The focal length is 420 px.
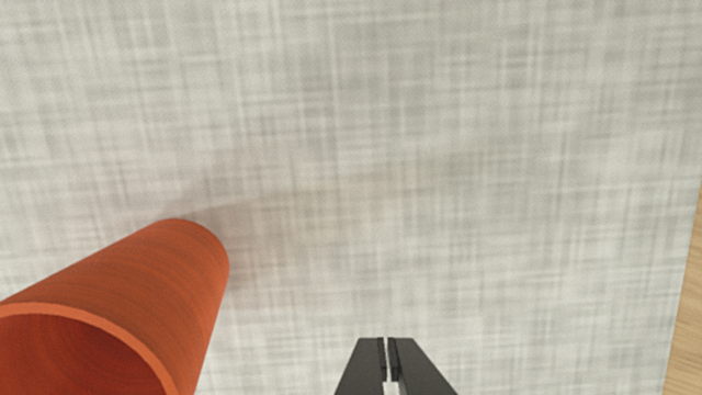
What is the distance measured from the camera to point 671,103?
0.183 metres

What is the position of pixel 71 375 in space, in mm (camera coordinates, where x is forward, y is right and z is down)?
(152, -100, 64)

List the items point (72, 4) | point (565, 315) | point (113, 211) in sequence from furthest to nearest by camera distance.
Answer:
point (565, 315) > point (113, 211) > point (72, 4)

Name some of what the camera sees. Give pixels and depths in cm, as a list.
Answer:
- cup (128,300): 11.8 cm

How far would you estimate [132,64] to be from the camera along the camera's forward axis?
0.174m

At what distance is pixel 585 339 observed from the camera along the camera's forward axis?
21.7 cm

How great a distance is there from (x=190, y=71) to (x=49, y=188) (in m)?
0.083

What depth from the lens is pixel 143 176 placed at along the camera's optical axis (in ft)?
0.614

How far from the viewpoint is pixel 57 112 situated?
0.586 ft

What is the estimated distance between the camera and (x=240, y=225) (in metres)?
0.195

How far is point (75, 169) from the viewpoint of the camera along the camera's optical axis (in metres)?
0.186

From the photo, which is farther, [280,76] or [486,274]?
[486,274]

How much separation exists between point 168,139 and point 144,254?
5.8 centimetres

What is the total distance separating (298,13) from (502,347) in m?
0.186

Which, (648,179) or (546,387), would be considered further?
(546,387)

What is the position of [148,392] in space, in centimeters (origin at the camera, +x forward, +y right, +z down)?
(15.6, -7.5, 7.2)

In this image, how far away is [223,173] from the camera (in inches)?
7.39

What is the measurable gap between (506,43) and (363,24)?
59 millimetres
